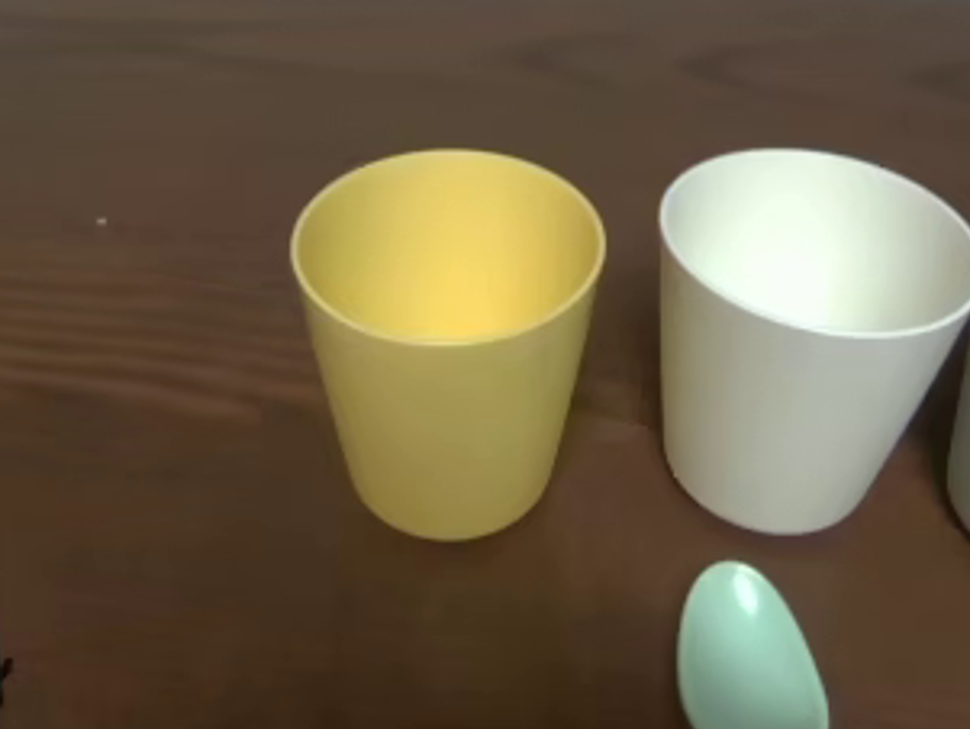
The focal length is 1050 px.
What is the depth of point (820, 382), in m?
0.235
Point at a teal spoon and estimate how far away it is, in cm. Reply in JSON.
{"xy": [749, 682], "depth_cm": 23.9}
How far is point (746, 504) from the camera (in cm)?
27.6
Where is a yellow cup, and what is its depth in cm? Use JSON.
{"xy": [449, 237], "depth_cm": 29.3}
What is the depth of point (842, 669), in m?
0.252
